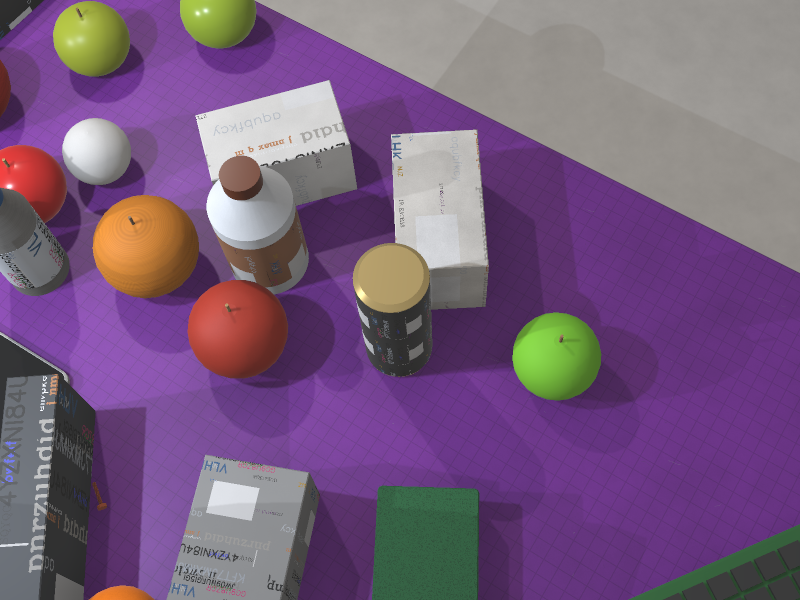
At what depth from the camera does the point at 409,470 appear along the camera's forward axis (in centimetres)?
77.9

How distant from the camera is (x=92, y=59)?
0.903 metres

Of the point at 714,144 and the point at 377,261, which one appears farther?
the point at 714,144

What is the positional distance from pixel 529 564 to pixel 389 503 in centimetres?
11.3

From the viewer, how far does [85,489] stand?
0.771 meters

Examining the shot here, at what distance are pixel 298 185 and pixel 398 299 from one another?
20.4 cm

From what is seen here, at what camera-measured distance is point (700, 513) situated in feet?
2.480

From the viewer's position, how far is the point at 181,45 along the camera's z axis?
956 millimetres

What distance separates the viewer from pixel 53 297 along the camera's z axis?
0.853m

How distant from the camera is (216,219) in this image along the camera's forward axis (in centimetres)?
76.0

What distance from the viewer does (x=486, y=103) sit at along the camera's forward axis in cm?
174.8

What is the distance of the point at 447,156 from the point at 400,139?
41 millimetres

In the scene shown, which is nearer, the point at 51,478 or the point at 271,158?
the point at 51,478

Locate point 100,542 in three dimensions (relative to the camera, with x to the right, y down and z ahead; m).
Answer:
(-0.224, 0.182, 0.766)

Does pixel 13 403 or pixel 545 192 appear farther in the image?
pixel 545 192

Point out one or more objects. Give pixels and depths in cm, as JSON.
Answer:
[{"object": "can", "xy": [394, 308], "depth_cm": 69.1}]

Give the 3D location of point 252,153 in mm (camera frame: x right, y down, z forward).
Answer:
(-118, -117, 818)

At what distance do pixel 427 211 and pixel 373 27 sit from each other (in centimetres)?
112.4
